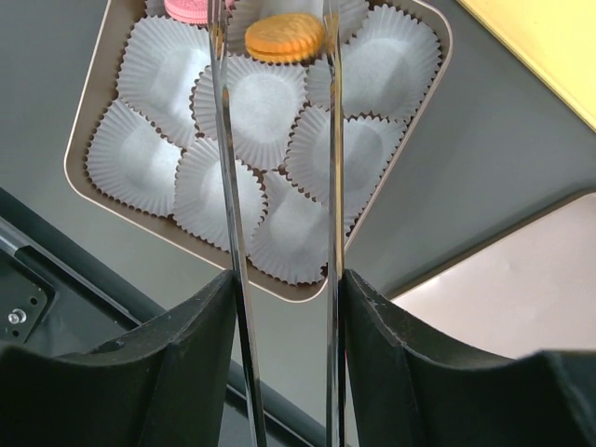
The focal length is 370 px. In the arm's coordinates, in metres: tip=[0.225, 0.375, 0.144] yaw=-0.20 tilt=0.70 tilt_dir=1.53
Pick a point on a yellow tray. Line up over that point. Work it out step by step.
Yellow tray: at (549, 33)
Going straight down, the gripper lands at: (311, 226)
Gap right in the picture ≈ 0.146 m
Gap up in the picture ≈ 0.126 m
Picture right, in the arm's axes = (cos(yaw), sin(yaw)) = (cos(-0.20), sin(-0.20)) = (0.980, -0.199)
Picture up, in the arm's axes = (-sin(yaw), cos(yaw)) = (0.199, 0.980)
Move = gap right × picture right + gap up × picture up = 0.146 × (0.980, -0.199) + 0.126 × (0.199, 0.980) = (0.168, 0.094) m
New position = tip + move = (0.225, 0.375) + (0.168, 0.094) = (0.393, 0.469) m
Distance to move = √(0.168² + 0.094²) = 0.193 m
Lined up before the move (within 0.02 m)? 0.193 ≥ 0.02, so no
